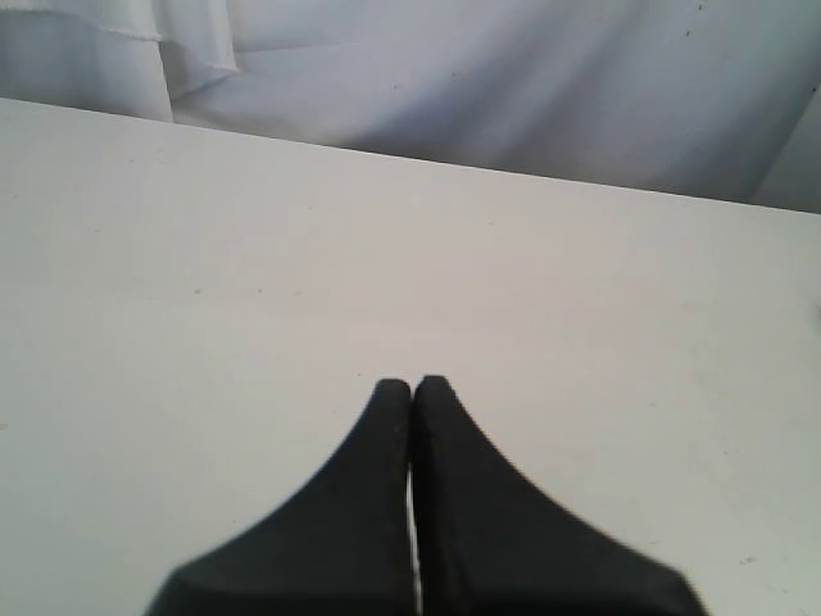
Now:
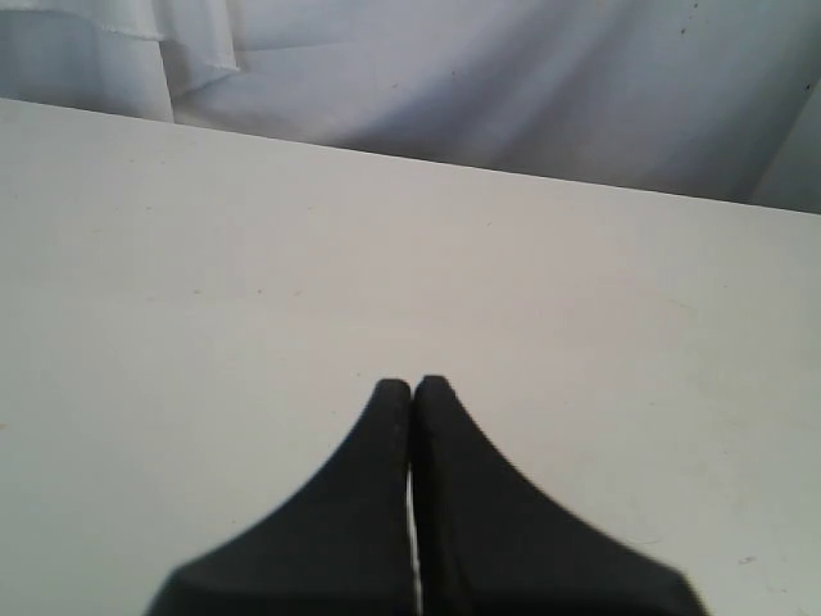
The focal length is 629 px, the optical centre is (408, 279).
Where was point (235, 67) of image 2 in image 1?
[234, 68]
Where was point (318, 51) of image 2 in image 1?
[318, 52]
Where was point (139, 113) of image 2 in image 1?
[137, 113]
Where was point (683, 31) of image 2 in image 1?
[684, 31]
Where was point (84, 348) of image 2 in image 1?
[80, 347]
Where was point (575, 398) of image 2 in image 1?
[580, 398]
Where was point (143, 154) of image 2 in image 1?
[141, 154]
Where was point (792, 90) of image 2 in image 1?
[794, 91]
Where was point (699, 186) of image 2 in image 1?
[701, 188]
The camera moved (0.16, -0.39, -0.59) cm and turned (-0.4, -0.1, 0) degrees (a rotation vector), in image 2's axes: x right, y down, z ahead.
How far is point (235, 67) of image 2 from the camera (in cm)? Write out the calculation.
Same point in image 1: (234, 68)
Lens distortion: small
Corrected for the turn = (234, 68) rotated by (0.4, 0.1, 0) degrees = (235, 63)
Disparity in y = 63 − 67 = -4 px, too small to triangulate
Estimated depth ≈ 78.8 cm
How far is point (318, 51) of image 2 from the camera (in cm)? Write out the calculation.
Same point in image 1: (318, 52)
Lens distortion: small
Corrected for the turn = (318, 52) rotated by (0.4, 0.1, 0) degrees = (319, 47)
Disparity in y = 47 − 51 = -4 px, too small to triangulate
Estimated depth ≈ 77.7 cm
